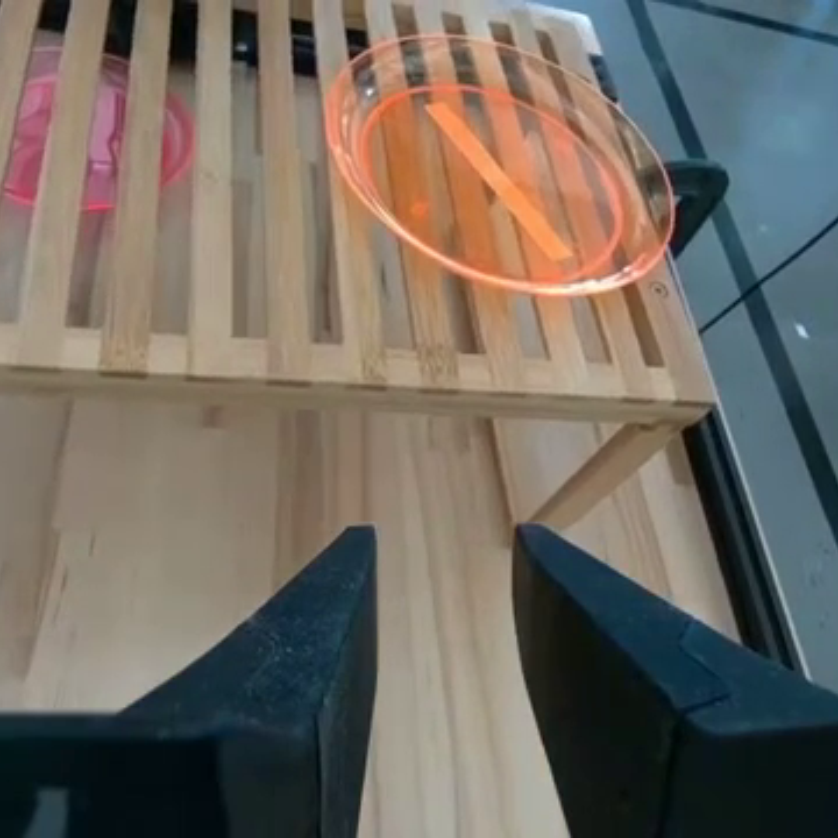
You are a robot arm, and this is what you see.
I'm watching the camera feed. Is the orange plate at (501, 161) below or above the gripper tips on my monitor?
Above
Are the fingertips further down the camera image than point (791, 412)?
Yes
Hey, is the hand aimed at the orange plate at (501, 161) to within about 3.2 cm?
No
